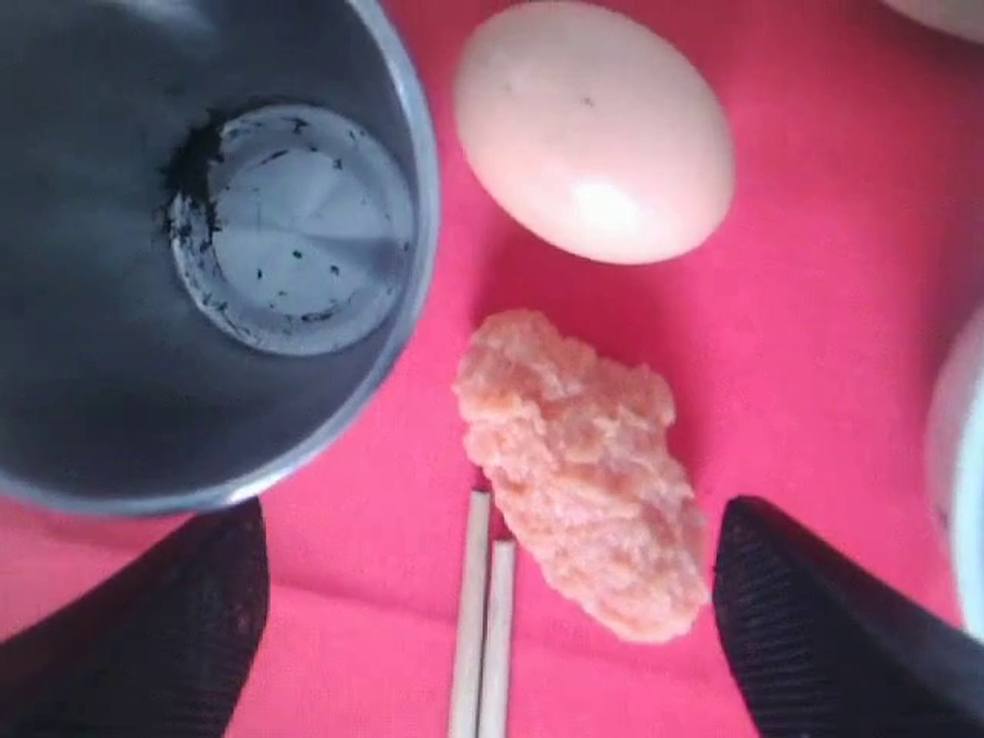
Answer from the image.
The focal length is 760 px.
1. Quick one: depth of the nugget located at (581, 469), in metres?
0.146 metres
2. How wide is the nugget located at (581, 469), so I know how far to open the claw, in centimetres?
3.7 centimetres
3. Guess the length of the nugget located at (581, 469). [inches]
2.7 inches
